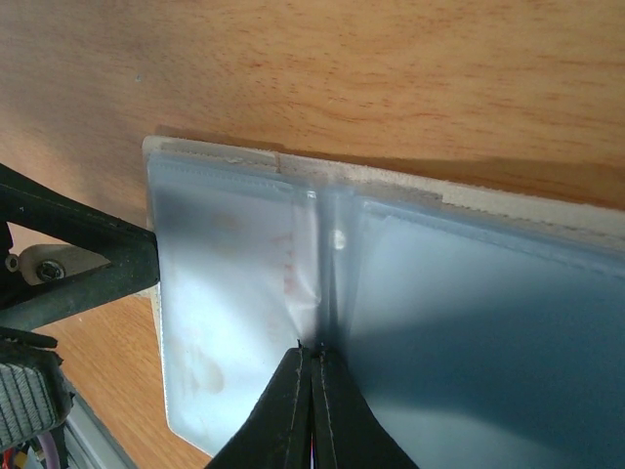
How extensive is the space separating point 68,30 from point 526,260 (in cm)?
18.1

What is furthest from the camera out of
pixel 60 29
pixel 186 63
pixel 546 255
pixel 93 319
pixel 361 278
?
pixel 93 319

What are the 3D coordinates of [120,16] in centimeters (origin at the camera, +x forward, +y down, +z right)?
(12.7, -7.2, -6.3)

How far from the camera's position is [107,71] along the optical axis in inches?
5.49

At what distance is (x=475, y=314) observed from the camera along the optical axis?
6.9 centimetres

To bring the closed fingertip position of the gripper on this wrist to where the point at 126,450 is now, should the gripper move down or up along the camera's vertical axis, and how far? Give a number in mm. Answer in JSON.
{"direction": "down", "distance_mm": 90}

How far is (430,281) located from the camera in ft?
0.24

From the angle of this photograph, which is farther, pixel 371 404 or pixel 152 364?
pixel 152 364

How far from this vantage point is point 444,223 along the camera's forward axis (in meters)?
0.07

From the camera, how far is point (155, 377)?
16.9 centimetres

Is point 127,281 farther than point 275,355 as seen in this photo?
Yes

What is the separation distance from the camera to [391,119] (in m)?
0.07

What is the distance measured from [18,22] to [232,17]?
0.16 metres

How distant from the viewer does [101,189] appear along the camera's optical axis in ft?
0.54

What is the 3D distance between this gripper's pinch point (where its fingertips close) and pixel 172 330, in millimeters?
55

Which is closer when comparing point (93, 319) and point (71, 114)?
point (71, 114)

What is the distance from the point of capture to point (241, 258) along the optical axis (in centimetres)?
10.0

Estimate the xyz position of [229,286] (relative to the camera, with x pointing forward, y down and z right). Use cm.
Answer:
(10.4, 1.5, -2.2)

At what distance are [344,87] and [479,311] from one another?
5.1 centimetres

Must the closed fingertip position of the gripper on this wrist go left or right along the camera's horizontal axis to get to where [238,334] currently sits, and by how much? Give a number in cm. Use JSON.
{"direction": "left", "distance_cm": 2.0}

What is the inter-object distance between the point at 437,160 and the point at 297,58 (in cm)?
4.0

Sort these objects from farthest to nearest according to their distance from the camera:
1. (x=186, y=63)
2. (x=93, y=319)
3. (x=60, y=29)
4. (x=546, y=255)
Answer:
(x=93, y=319) > (x=60, y=29) > (x=186, y=63) > (x=546, y=255)

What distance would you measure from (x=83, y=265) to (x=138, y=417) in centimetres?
10.6

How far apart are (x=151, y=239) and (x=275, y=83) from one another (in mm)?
62

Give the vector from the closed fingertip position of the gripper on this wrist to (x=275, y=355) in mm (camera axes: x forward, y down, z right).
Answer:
(5, -2, -9)

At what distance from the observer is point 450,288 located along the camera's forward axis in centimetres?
7.1

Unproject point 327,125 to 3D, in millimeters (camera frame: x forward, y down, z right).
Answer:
(84, -23, 4)
